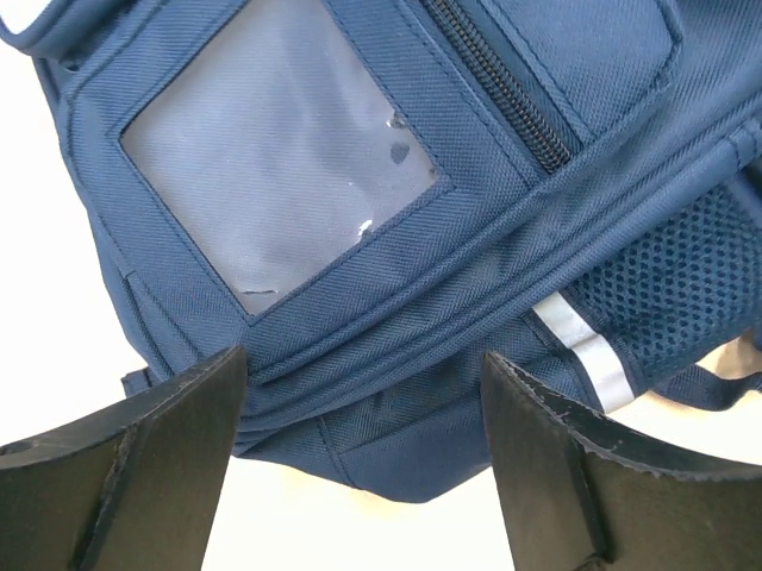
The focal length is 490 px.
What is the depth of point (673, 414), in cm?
21.0
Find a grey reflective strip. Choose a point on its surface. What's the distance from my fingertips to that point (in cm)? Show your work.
Where the fingertips would meet: pixel (355, 371), depth ~ 14.8 cm
Grey reflective strip: pixel (601, 363), depth ~ 14.4 cm
Forward = object depth - fingertip depth = 14.4 - 14.8 = -0.4 cm
Right of the fingertips ~ 7.4 cm
Down from the fingertips ~ -0.3 cm
Straight-line distance = sqrt(forward**2 + right**2 + down**2) = sqrt((-0.4)**2 + 7.4**2 + (-0.3)**2) = 7.4 cm
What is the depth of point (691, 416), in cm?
20.9
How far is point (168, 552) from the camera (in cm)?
10.2
